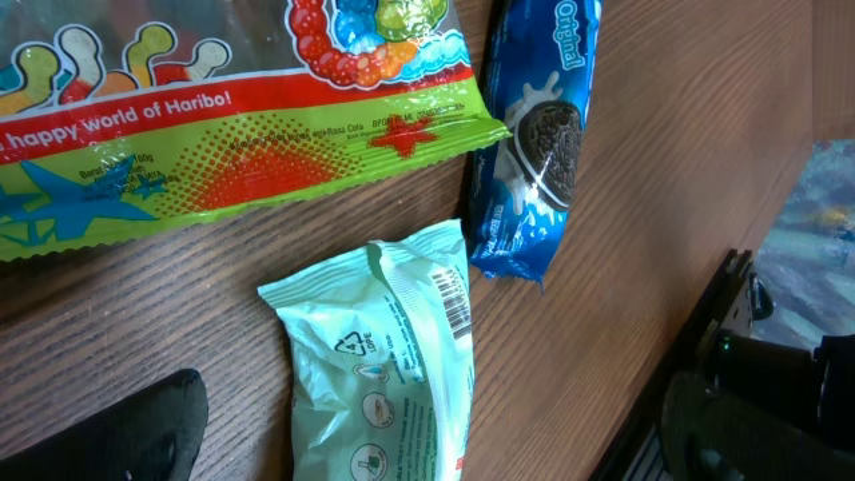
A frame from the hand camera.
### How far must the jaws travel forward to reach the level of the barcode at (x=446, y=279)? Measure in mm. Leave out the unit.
64

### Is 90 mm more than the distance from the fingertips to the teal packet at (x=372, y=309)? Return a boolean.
True

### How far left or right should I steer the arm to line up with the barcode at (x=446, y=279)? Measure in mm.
7 right

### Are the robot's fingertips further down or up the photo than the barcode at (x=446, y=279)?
Down

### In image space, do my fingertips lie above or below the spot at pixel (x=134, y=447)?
Above

